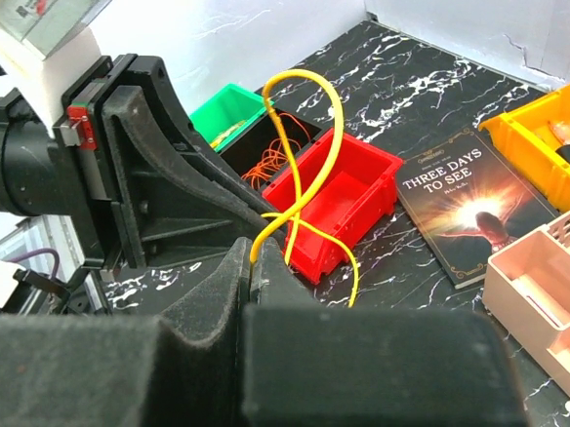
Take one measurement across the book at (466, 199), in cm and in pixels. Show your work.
Physical size ≈ 15.0 cm
Opposite edges: (423, 236), (510, 164)
Apparent size = sqrt((510 - 423)^2 + (236 - 164)^2) = 113 px
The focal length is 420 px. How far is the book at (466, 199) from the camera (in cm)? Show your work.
Distance = focal length * physical size / apparent size = 420 * 15.0 / 113 = 55.8 cm
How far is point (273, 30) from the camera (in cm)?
83.9
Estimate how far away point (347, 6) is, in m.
0.898
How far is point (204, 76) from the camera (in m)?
0.816
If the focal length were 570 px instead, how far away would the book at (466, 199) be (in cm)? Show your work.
Distance = focal length * physical size / apparent size = 570 * 15.0 / 113 = 75.7 cm
